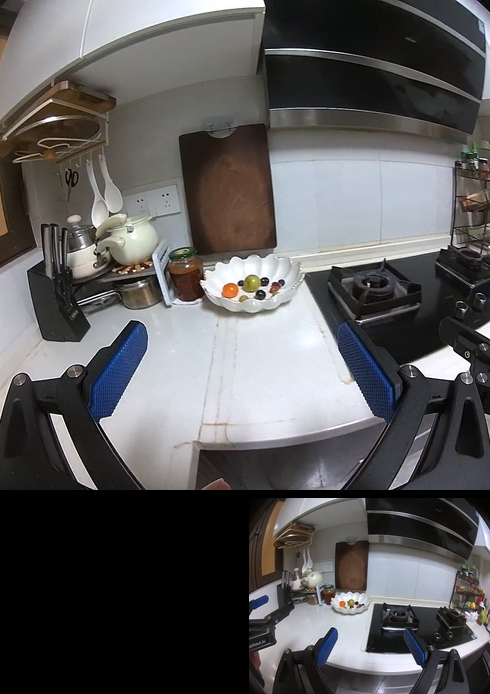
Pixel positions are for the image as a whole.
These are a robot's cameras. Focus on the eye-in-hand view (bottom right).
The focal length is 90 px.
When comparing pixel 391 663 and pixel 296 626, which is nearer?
pixel 391 663

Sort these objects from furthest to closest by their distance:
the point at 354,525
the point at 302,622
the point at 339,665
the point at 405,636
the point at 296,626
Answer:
the point at 354,525
the point at 302,622
the point at 296,626
the point at 339,665
the point at 405,636

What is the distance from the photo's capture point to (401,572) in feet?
2.190

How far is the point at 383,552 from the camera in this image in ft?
2.037

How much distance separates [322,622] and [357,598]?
0.349 m

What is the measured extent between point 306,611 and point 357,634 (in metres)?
0.449

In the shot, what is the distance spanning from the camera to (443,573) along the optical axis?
61.0 centimetres

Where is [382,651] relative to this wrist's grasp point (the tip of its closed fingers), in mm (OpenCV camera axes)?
(46, 161, 200)

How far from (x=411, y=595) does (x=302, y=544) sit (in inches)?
41.42

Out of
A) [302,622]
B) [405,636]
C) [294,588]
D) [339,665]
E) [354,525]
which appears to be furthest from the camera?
[294,588]

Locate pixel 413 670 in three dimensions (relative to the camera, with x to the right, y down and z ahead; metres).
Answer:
(0.154, 0.249, 0.241)

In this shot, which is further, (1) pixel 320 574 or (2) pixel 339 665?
(1) pixel 320 574

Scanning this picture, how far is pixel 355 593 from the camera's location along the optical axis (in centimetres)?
75.8

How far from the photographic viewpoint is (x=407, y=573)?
664 mm

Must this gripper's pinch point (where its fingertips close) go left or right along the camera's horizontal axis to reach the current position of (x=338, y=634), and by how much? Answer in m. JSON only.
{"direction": "left", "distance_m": 0.158}

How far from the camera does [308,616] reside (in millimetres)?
520

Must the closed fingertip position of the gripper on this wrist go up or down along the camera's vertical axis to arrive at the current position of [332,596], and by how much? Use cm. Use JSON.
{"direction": "up", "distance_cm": 7.1}

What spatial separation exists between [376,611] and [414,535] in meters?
0.576

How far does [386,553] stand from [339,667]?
740mm

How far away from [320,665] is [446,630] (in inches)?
24.71

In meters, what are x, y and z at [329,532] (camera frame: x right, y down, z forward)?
(-0.355, -0.587, 0.571)

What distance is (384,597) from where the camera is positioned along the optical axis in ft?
2.479

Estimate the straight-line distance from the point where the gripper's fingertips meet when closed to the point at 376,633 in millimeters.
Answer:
323

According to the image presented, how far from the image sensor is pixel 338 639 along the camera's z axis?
378 mm

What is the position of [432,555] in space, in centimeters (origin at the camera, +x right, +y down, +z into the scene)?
(50.4, -37.4, 56.7)

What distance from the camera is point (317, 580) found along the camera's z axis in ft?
2.089
